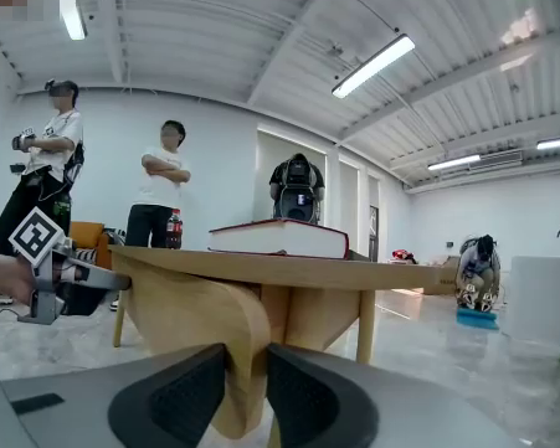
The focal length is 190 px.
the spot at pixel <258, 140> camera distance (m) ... 3.08
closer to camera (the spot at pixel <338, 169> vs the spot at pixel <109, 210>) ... spot at pixel <109, 210>
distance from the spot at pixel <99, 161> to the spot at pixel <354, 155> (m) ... 4.75
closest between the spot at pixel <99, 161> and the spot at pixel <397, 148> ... spot at pixel <99, 161>
